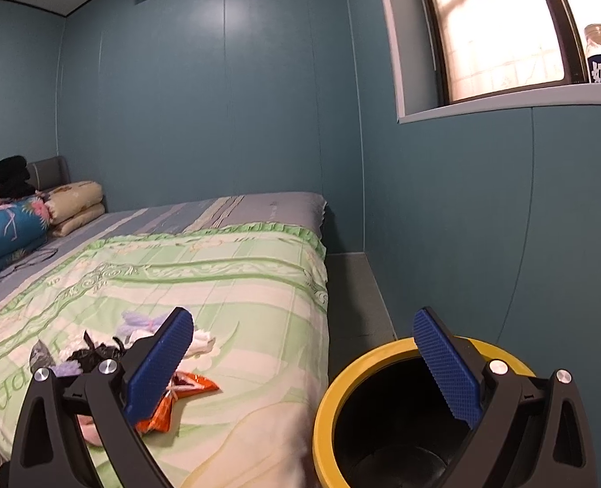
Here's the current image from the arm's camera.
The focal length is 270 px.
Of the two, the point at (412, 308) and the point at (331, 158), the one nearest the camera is the point at (412, 308).
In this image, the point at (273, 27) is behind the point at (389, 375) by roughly 106.6 centimetres.
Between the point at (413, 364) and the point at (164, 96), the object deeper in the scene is the point at (164, 96).
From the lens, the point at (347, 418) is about 28.5 centimetres away.
